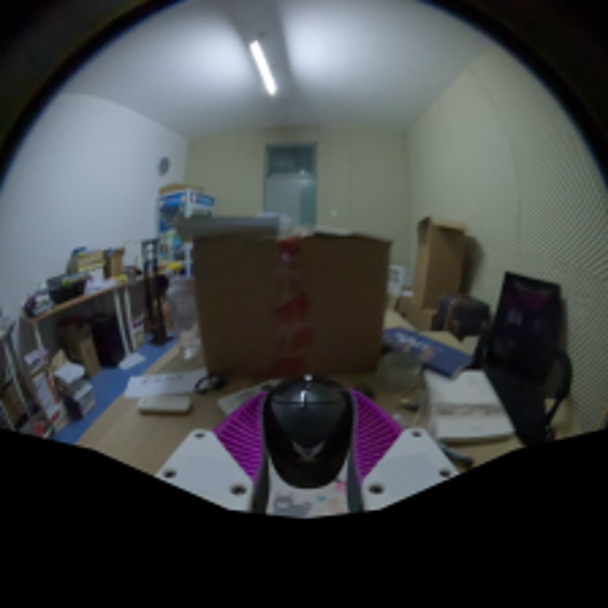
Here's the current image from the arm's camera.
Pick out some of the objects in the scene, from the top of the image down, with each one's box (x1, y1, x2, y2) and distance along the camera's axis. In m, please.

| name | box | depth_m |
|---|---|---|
| brown cardboard box | [413, 217, 467, 309] | 1.791 |
| brown cardboard box | [193, 236, 391, 377] | 0.486 |
| brown cardboard box | [103, 247, 125, 280] | 1.829 |
| clear plastic bottle | [168, 274, 201, 358] | 0.557 |
| black bag | [434, 293, 491, 339] | 1.469 |
| brown cardboard box | [399, 296, 437, 331] | 2.021 |
| blue book | [383, 328, 472, 377] | 0.549 |
| clear glass cup | [377, 350, 421, 394] | 0.465 |
| white paper sheet | [125, 369, 206, 399] | 0.480 |
| white book | [423, 369, 513, 442] | 0.347 |

